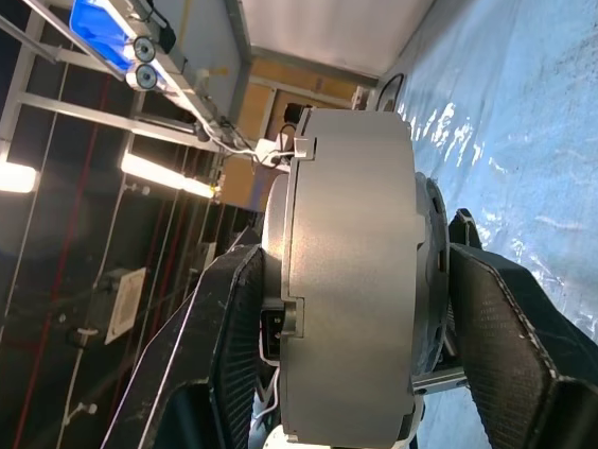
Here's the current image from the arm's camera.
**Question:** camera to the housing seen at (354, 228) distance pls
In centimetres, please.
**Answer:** Maybe 8.8 centimetres.

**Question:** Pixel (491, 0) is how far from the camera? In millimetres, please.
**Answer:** 489 millimetres, roughly.

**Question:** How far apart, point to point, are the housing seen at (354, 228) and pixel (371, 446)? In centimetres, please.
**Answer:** About 5.0 centimetres.

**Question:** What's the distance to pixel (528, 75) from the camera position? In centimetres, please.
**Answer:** 34.5 centimetres or so.

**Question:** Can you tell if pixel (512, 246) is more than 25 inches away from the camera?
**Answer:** nope

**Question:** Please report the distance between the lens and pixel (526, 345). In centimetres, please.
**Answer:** Its depth is about 6.5 centimetres.

